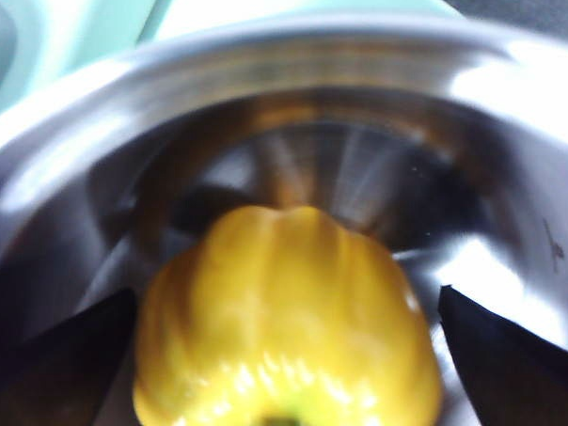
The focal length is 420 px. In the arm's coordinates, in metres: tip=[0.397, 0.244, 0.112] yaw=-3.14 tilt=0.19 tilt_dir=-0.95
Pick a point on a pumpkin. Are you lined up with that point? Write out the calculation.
Pumpkin: at (289, 323)
Where the gripper would land: (290, 300)
Error right in the image ≈ 0.002 m
Error up in the image ≈ 0.008 m (measured in the arm's xy plane; from this camera angle, the point appears below the landing spot)
Image right, in the arm's axes = (cos(yaw), sin(yaw)) = (cos(-3.14), sin(-3.14)) = (-1.000, -0.002)
Image up, in the arm's axes = (-sin(yaw), cos(yaw)) = (0.002, -1.000)
Move = error right × image right + error up × image up = 0.002 × (-1.000, -0.002) + 0.008 × (0.002, -1.000) = (-0.002, -0.008) m
Target = tip + move = (0.397, 0.244) + (-0.002, -0.008) = (0.395, 0.236) m
Length of the move = √((-0.002)² + (-0.008)²) = 0.008 m
Lined up (within 0.02 m)? 0.008 < 0.02, so yes
